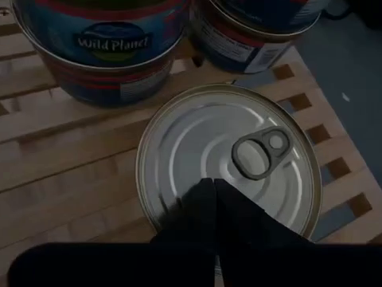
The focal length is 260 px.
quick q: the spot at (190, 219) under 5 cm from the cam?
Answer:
no
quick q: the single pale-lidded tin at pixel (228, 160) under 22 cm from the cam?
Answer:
yes
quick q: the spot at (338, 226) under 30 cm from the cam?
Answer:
yes
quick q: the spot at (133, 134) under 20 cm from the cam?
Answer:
yes
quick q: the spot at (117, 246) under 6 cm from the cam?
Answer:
yes
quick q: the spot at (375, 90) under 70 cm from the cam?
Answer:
no
